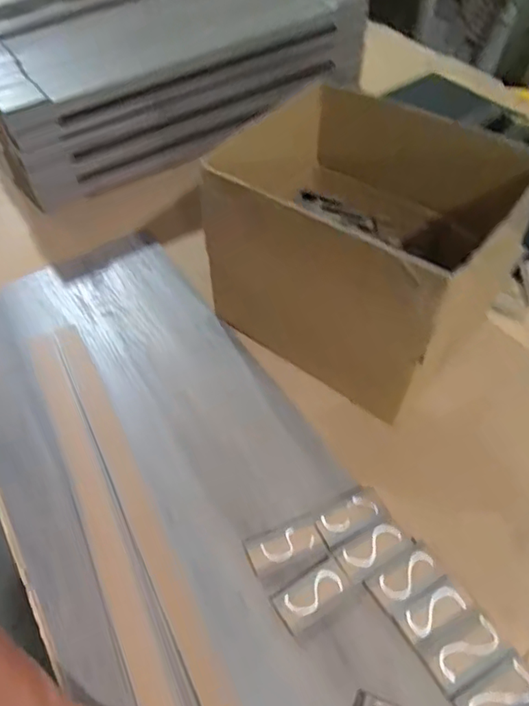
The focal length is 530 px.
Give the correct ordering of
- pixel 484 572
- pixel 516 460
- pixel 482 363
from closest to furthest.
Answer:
pixel 484 572, pixel 516 460, pixel 482 363

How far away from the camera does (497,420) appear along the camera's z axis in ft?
2.253

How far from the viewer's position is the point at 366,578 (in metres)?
0.543

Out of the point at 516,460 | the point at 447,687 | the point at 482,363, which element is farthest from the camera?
the point at 482,363

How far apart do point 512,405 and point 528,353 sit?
94 millimetres

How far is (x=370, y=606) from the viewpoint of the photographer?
1.735 ft

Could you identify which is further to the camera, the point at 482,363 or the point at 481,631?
the point at 482,363

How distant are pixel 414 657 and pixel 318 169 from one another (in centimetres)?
63.5

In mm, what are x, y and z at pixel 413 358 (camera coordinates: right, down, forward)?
(158, 8, 578)

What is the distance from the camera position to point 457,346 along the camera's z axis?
733 millimetres

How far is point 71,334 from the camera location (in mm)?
758

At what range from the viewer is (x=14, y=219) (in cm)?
110.4

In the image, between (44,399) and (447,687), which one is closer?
(447,687)

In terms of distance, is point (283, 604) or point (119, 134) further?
point (119, 134)

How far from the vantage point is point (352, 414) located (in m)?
0.714

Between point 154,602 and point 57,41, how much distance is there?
0.897 meters

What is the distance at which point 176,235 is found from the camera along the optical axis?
930 millimetres

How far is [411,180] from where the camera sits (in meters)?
0.742

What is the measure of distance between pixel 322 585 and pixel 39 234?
0.945 m

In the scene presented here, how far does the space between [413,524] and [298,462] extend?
172 mm

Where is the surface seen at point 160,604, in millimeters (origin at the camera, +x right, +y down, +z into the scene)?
(-136, 328, 662)

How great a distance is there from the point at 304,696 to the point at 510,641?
0.680 ft

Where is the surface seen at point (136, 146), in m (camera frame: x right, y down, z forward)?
(-0.233, -0.371, 0.968)
